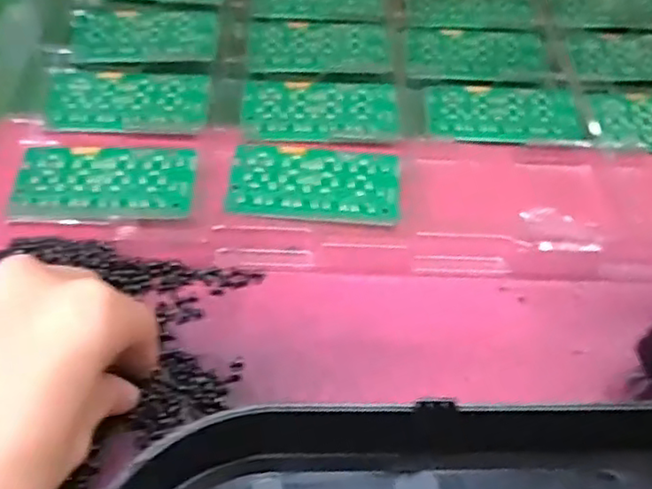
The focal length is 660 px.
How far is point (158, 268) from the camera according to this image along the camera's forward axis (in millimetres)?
328

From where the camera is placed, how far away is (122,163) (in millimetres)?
361

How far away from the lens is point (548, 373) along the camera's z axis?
1.012 feet

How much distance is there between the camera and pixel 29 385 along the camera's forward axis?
184 mm

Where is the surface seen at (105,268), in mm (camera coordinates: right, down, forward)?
(-106, 12, 320)

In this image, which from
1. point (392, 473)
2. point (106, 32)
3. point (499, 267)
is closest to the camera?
point (392, 473)

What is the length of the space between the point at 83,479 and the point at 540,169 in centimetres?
29.2

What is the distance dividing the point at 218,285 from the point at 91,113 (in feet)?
0.47

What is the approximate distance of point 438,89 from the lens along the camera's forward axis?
42.9cm

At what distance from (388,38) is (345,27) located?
32 mm

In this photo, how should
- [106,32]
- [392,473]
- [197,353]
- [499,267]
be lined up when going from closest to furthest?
[392,473] < [197,353] < [499,267] < [106,32]

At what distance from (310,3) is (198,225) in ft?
0.76

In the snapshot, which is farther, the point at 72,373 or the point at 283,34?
the point at 283,34

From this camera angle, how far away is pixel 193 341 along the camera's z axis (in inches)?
12.06

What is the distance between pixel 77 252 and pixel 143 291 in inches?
1.50

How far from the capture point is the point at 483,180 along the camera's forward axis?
0.38 m

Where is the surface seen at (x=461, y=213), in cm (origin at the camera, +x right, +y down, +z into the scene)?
(7.3, -1.7, 36.1)

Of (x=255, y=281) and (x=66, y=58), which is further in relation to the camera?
(x=66, y=58)

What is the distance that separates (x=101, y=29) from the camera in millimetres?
445

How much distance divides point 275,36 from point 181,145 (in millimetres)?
129

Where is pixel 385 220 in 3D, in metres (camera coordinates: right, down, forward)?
(0.032, -0.013, 0.354)

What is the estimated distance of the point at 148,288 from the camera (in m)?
0.32

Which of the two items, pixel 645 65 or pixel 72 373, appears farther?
pixel 645 65
